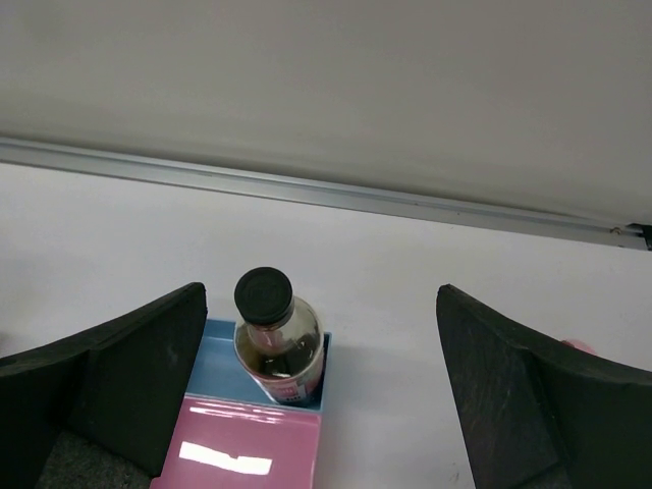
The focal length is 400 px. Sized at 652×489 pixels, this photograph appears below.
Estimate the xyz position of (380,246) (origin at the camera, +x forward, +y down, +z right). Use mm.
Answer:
(516, 6, 58)

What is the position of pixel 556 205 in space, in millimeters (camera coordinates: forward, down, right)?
(542, -50, 303)

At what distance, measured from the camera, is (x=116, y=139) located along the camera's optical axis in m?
0.567

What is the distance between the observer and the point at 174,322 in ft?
0.397

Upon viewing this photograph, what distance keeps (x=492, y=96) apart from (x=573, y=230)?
263 mm

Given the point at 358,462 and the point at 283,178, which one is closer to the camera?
the point at 358,462

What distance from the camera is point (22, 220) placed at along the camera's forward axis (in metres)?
0.515

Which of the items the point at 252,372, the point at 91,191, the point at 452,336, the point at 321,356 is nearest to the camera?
the point at 452,336

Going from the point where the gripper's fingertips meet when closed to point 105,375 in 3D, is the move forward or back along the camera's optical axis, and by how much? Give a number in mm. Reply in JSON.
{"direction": "back", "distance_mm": 63}

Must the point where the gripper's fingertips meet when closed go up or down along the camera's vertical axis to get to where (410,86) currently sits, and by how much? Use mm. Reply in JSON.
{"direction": "up", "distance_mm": 179}

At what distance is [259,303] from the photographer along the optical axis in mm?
212

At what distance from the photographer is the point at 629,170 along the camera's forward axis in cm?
46.3

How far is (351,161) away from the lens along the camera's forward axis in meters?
0.530

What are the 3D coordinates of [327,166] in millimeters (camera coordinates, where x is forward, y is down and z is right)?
(550, -103, -10)

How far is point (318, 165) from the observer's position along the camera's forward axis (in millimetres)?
550

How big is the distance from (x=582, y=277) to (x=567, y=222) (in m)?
0.092

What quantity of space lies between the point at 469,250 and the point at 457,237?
2.2 cm

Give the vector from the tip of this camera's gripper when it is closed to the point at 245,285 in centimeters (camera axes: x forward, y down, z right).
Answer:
(6.7, 0.5, -4.3)

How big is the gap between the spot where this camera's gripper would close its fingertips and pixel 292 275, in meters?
0.347

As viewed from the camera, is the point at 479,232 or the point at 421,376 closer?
the point at 421,376

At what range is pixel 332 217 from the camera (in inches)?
21.00

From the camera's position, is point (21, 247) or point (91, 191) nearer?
point (21, 247)

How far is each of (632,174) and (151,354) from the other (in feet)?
1.810

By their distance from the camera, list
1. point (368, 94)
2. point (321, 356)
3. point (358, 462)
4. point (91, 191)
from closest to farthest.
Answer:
point (321, 356) → point (358, 462) → point (368, 94) → point (91, 191)

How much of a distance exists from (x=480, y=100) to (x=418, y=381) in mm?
306

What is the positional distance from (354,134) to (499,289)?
26.1 cm

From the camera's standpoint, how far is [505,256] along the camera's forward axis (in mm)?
515
